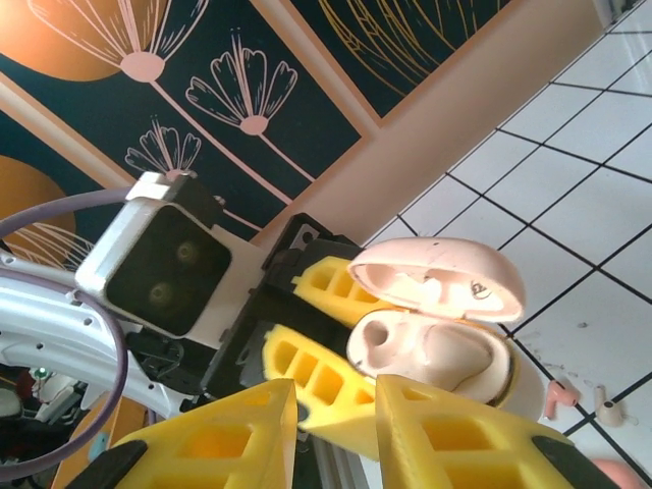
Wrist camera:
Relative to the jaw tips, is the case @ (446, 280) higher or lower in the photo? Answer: Higher
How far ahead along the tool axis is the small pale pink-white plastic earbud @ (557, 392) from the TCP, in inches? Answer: 7 inches
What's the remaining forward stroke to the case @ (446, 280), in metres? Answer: 0.03 metres
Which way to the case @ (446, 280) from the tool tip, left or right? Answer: Right
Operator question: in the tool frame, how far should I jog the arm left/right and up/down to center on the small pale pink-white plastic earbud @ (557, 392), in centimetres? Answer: Right 18 centimetres, down 17 centimetres
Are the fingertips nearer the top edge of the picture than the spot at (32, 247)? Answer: No
